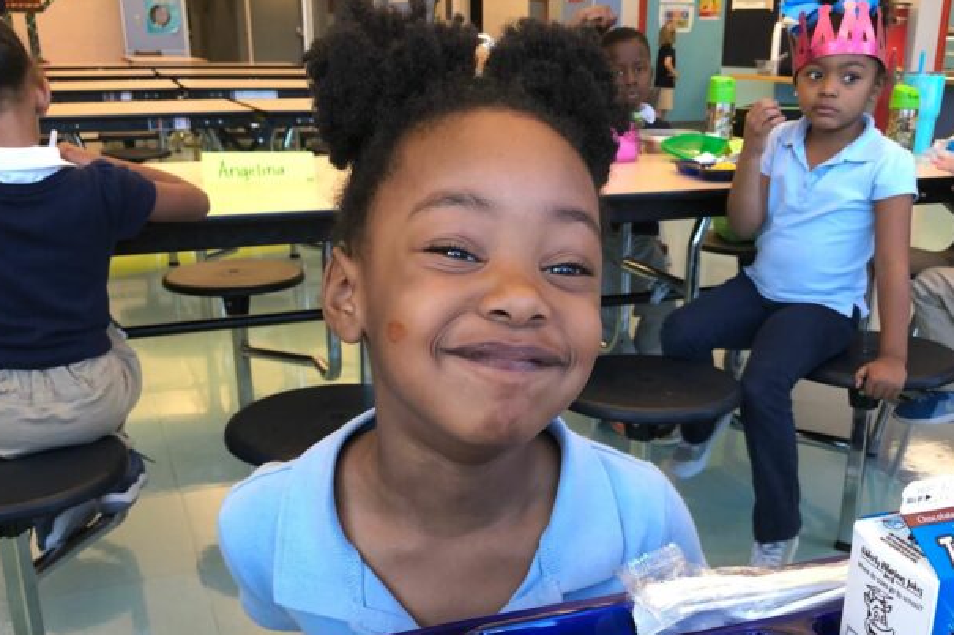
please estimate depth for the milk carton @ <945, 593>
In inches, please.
22.0 inches
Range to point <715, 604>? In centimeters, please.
63.4 centimeters
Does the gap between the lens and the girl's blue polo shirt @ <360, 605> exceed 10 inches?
Yep
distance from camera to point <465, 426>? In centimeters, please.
67.1 centimeters
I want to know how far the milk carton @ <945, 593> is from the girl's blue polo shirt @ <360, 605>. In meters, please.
0.304 meters
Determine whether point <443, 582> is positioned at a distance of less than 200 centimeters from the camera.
Yep
